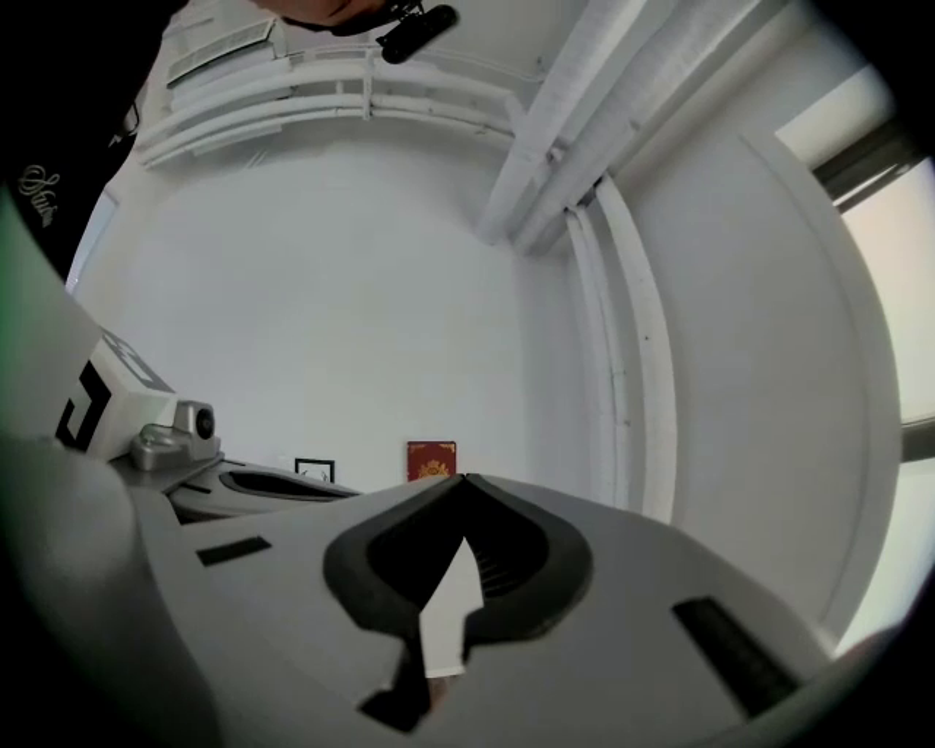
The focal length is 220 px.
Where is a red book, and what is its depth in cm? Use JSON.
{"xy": [427, 458], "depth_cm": 74.1}
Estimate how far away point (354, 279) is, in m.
0.842
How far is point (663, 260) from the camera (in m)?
0.591
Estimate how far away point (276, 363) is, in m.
0.695
